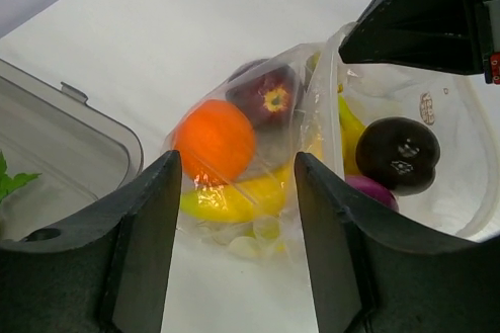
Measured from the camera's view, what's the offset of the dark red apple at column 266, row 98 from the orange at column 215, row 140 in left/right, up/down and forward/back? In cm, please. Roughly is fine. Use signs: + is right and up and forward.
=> (+4, +4, +2)
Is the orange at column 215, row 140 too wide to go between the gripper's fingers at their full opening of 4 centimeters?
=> yes
